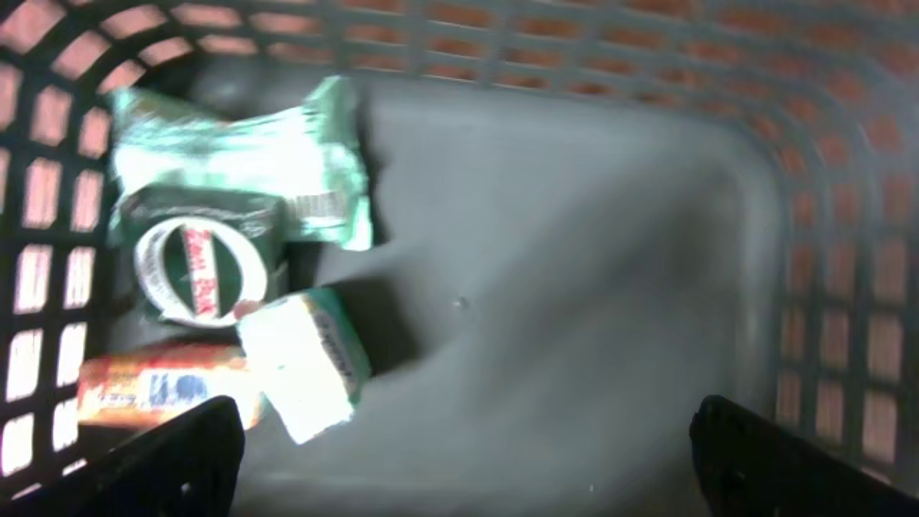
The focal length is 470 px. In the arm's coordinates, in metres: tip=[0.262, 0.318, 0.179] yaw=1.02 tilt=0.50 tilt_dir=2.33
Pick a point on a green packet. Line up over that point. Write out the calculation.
Green packet: at (282, 155)
Spot straight below the gripper: (418, 328)
Offset right in the image ≈ -0.064 m
Offset up in the image ≈ 0.081 m
Image right, in the arm's axes = (cos(yaw), sin(yaw)) = (cos(1.02), sin(1.02)) = (0.523, 0.852)
Image up, in the arm's axes = (-sin(yaw), cos(yaw)) = (-0.852, 0.523)
Move = offset right × image right + offset up × image up = -0.064 × (0.523, 0.852) + 0.081 × (-0.852, 0.523) = (-0.102, -0.012) m
Target = tip + move = (0.262, 0.318) + (-0.102, -0.012) = (0.160, 0.306) m
Distance to move = √((-0.102)² + (-0.012)²) = 0.103 m
Lined up to begin with (within 0.02 m)? 0.103 ≥ 0.02, so no
